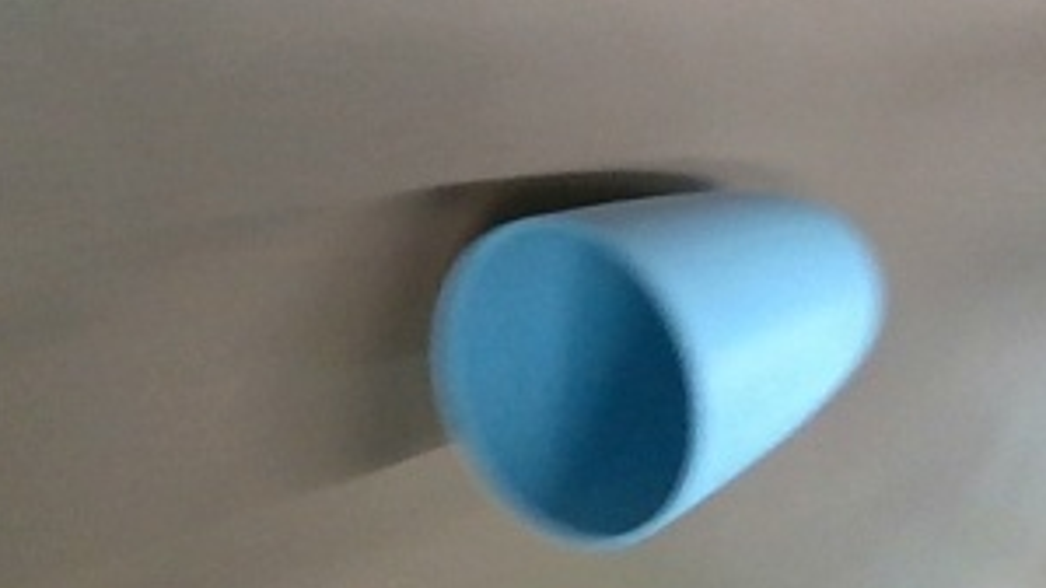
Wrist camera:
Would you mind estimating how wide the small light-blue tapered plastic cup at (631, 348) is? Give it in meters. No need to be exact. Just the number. 0.07
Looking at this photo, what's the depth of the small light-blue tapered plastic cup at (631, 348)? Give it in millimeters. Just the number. 347
